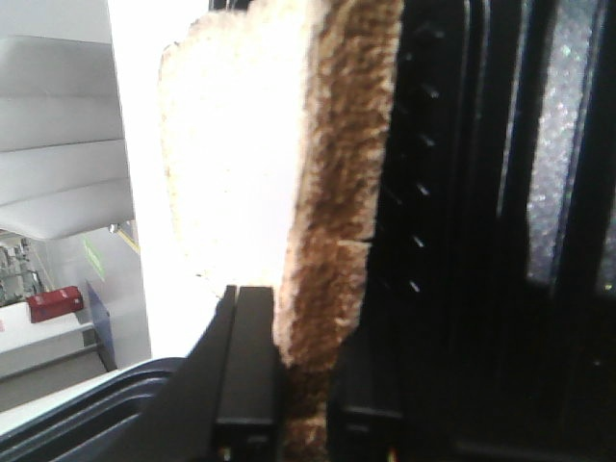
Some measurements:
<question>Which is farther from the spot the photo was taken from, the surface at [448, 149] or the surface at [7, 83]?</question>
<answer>the surface at [7, 83]</answer>
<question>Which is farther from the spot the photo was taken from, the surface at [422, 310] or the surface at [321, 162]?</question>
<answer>the surface at [422, 310]</answer>
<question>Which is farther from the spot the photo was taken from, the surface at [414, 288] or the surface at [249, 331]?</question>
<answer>the surface at [414, 288]</answer>
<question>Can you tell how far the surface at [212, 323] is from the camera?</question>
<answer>approx. 9.3 centimeters</answer>
